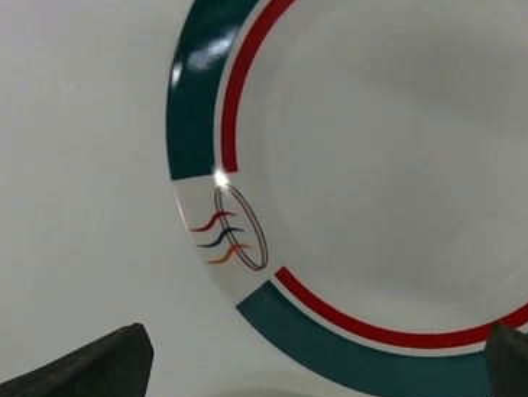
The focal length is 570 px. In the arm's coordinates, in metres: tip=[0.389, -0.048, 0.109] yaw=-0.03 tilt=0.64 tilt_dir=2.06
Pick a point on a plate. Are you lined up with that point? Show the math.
Plate: at (437, 122)
Where the gripper would land if lowered straight down: (405, 241)
Gap right in the picture ≈ 0.012 m
Gap up in the picture ≈ 0.048 m
Picture right, in the arm's axes = (cos(yaw), sin(yaw)) = (cos(-0.03), sin(-0.03)) = (1.000, -0.030)
Picture up, in the arm's axes = (-sin(yaw), cos(yaw)) = (0.030, 1.000)
Move = gap right × picture right + gap up × picture up = 0.012 × (1.000, -0.030) + 0.048 × (0.030, 1.000) = (0.013, 0.048) m
Target = tip + move = (0.389, -0.048) + (0.013, 0.048) = (0.402, 0.000) m
Distance to move = √(0.013² + 0.048²) = 0.050 m
Lined up (within 0.02 m)? 0.050 ≥ 0.02, so no
